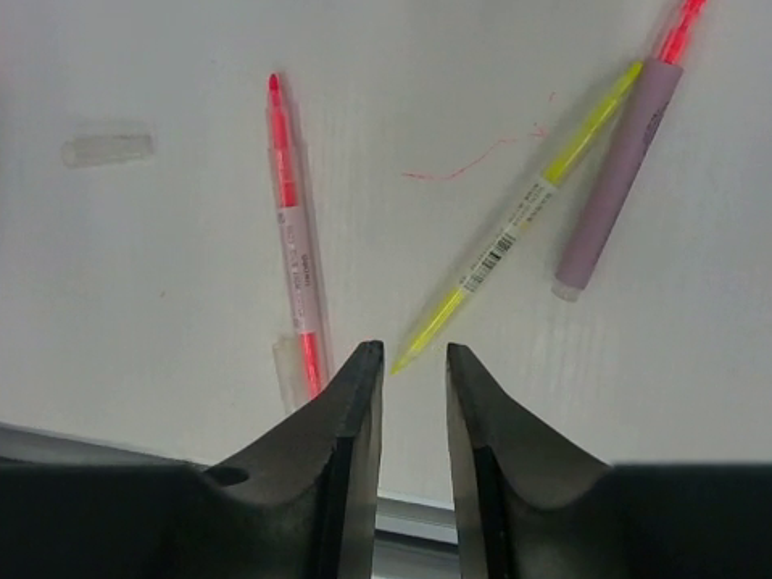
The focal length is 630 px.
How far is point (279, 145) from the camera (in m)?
0.219
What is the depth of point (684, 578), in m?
0.031
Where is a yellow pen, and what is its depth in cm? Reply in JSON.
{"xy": [560, 166], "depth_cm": 20.9}
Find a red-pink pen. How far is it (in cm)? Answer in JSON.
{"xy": [297, 245], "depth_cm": 22.9}
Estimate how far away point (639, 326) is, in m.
0.222
